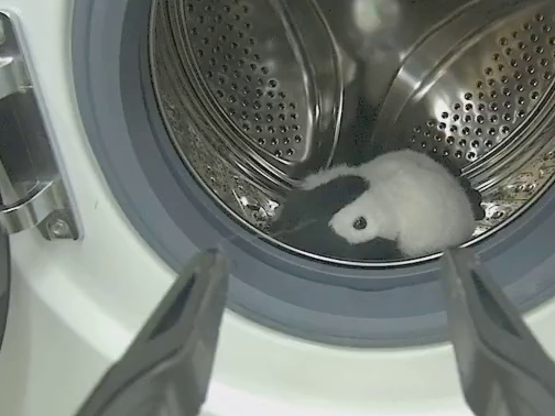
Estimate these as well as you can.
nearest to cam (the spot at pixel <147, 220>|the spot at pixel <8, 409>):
the spot at pixel <147, 220>
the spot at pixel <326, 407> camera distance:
16.2 in
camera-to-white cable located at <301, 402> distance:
not in frame
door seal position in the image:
<115, 181>
